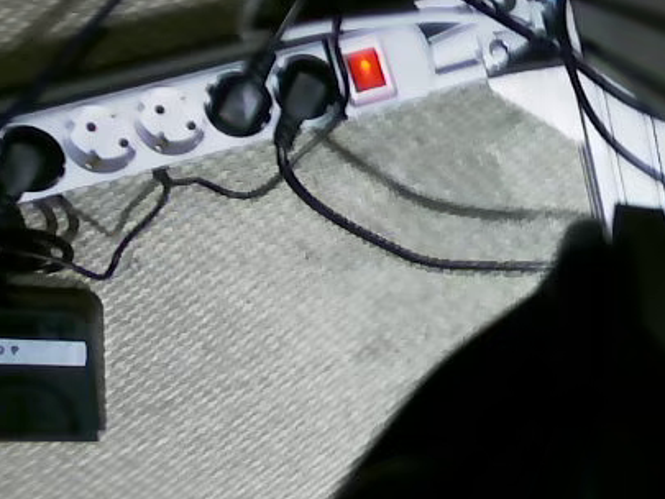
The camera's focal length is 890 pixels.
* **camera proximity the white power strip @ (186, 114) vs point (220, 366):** The white power strip @ (186, 114)
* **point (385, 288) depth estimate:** 32.6 in
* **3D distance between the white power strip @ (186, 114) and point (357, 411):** 13.0 in
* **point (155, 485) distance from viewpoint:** 36.4 in
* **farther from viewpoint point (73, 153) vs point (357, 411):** Point (357, 411)
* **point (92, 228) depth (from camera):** 32.8 in
